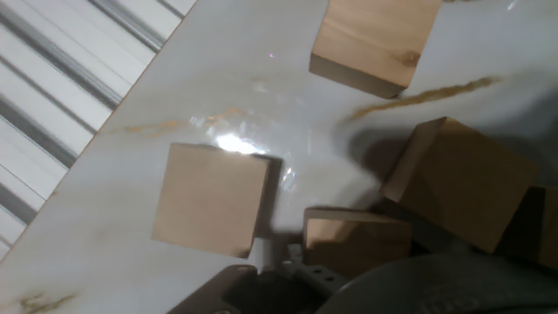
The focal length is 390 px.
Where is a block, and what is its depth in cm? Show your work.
Pixel: (375, 30)
Edge pixels: (324, 17), (421, 53)
Apparent size = √((421 − 324)² + (53 − 17)²) = 103 px
True size ≈ 4.9 cm
Distance from the camera = focal length × true size ÷ apparent size = 390 × 4.9 ÷ 103 = 18.6 cm
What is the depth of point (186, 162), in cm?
18.9
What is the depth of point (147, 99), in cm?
24.1
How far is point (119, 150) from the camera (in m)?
0.242
